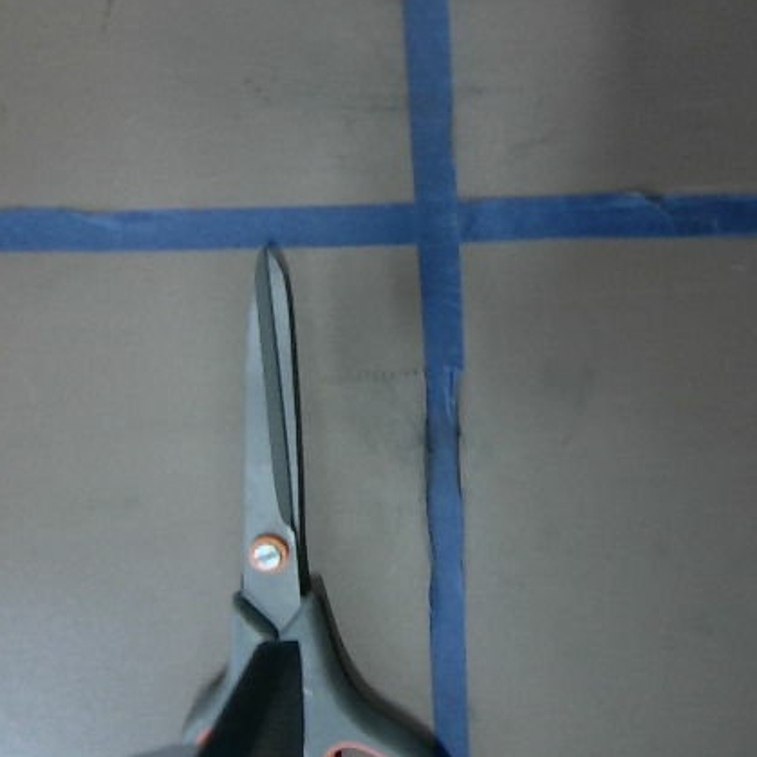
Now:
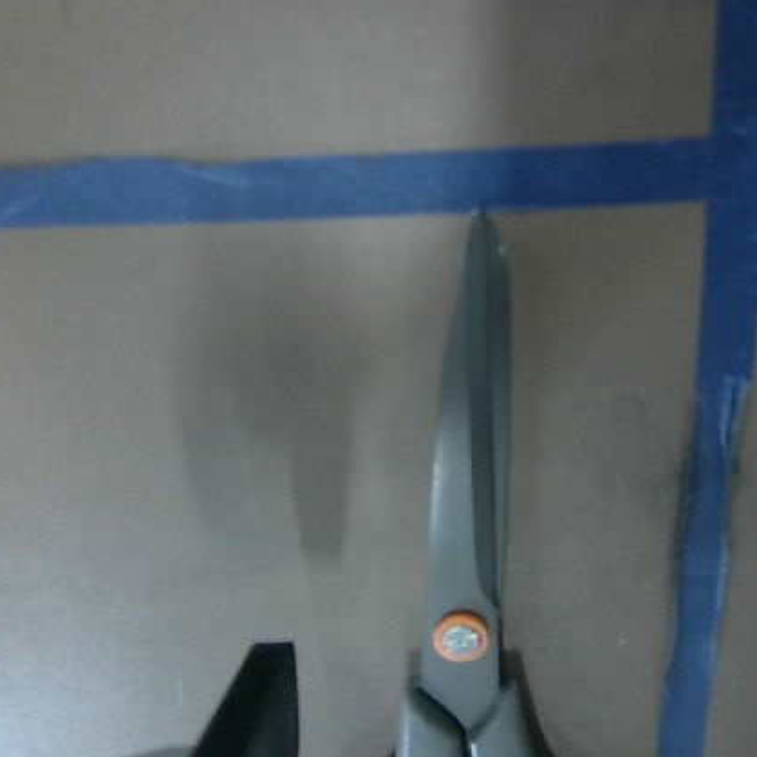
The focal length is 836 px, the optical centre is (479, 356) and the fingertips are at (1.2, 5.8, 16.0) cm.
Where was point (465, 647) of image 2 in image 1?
[271, 562]
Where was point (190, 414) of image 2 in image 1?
[80, 385]
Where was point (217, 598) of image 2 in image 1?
[100, 525]
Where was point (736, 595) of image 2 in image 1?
[471, 531]
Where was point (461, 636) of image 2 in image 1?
[268, 553]
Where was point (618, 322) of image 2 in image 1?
[368, 326]
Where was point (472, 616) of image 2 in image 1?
[275, 538]
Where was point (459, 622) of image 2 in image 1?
[266, 542]
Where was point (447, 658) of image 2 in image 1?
[259, 571]
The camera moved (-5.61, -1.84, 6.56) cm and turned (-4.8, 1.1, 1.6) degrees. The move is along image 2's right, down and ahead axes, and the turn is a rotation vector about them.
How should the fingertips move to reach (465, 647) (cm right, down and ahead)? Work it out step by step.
Same point in image 1: (271, 562)
Lens distortion: small
Corrected for the turn = (271, 562) rotated by (4.8, -1.1, -1.6) degrees = (262, 496)
Shift in x = 262 - 465 = -203 px
Pixels from centre = 262 - 479 = -217 px
Depth = (focal length × move right - pixels from centre × move ahead) / shift = (836 × (-5.61) - (-217) × 6.56) / (-203) = (-4689.96 - (-1423.52)) / (-203) = -3266.44 / (-203) = 16.1 cm
Right of the camera = (x - centre x) × depth / focal length = (465 - 479) × 16.1 / 836 = -0.3 cm
Down from the camera = (y - centre y) × depth / focal length = (647 - 356) × 16.1 / 836 = 5.6 cm
Offset = (right, down, depth) - fingertips = (-0.3, 5.6, 16.1) - (1.2, 5.8, 16.0) = (-1.5, -0.2, 0.1) cm
Between the fingers? yes
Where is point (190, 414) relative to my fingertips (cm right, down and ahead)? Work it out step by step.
Same point in image 1: (80, 385)
Lens distortion: small
Corrected for the turn = (80, 385) rotated by (4.8, -1.1, -1.6) degrees = (60, 326)
Shift in x = 60 - 190 = -130 px
Pixels from centre = 60 - 479 = -419 px
Depth = (focal length × move right - pixels from centre × move ahead) / shift = (836 × (-5.61) - (-419) × 6.56) / (-130) = (-4689.96 - (-2748.64)) / (-130) = -1941.32 / (-130) = 14.9 cm
Right of the camera = (x - centre x) × depth / focal length = (190 - 479) × 14.9 / 836 = -5.2 cm
Down from the camera = (y - centre y) × depth / focal length = (414 - 356) × 14.9 / 836 = 1.0 cm
Offset = (right, down, depth) - fingertips = (-5.2, 1.0, 14.9) - (1.2, 5.8, 16.0) = (-6.4, -4.8, -1.1) cm
Between the fingers? no
